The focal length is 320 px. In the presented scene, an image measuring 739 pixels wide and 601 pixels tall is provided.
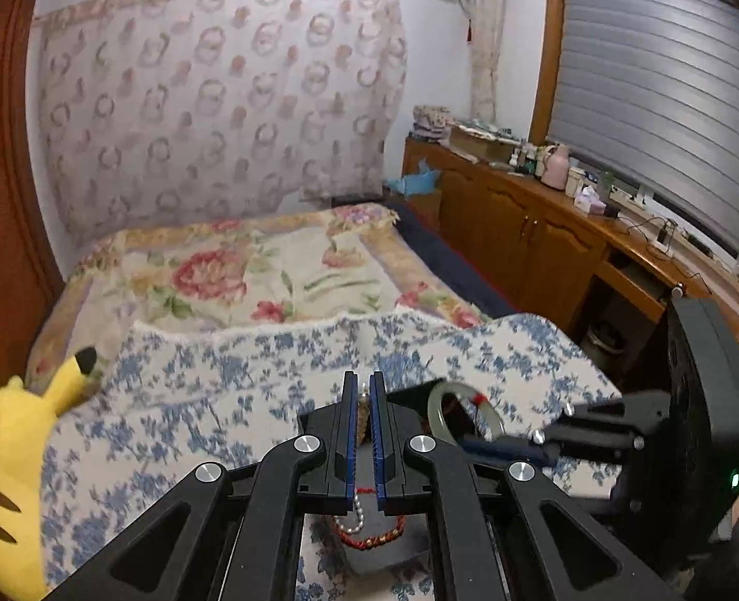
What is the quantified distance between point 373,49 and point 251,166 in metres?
1.071

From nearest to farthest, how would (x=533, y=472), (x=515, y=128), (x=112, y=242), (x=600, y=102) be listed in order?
1. (x=533, y=472)
2. (x=112, y=242)
3. (x=600, y=102)
4. (x=515, y=128)

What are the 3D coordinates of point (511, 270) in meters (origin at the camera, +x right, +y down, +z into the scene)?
(0.726, -0.155, 1.511)

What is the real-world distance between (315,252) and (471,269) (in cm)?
55.0

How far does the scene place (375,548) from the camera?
185mm

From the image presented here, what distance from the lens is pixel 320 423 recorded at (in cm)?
9.3

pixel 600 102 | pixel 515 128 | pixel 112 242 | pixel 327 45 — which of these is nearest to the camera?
pixel 112 242

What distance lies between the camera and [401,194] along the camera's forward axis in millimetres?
1796

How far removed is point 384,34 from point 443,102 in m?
0.681

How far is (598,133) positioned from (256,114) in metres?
1.935

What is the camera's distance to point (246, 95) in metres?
1.437

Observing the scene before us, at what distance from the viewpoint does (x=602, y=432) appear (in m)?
0.130

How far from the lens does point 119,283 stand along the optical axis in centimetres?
78.3

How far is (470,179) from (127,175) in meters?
1.979

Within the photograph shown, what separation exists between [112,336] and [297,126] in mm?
1580

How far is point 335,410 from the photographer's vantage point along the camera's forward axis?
0.098 metres

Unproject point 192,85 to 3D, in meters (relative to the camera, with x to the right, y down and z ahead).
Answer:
(-0.966, -1.188, 1.248)

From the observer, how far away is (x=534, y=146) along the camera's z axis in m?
1.540

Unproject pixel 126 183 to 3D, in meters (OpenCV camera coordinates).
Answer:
(-1.416, -0.687, 1.367)

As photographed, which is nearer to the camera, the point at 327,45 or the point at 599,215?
the point at 599,215

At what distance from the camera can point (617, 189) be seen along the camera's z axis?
121.8 centimetres

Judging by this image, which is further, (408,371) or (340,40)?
(340,40)
